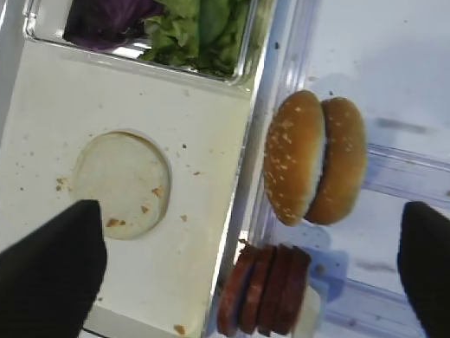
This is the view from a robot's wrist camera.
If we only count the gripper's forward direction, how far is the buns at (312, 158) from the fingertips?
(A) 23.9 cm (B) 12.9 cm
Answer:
(B) 12.9 cm
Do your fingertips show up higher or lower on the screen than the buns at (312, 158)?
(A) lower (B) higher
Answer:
(A) lower
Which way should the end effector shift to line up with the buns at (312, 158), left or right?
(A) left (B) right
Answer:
(B) right
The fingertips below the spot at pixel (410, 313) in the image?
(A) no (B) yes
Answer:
(A) no
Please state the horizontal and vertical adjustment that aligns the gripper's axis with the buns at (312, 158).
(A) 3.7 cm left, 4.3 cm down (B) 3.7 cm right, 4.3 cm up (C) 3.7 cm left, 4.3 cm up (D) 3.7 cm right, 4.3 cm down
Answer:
(D) 3.7 cm right, 4.3 cm down
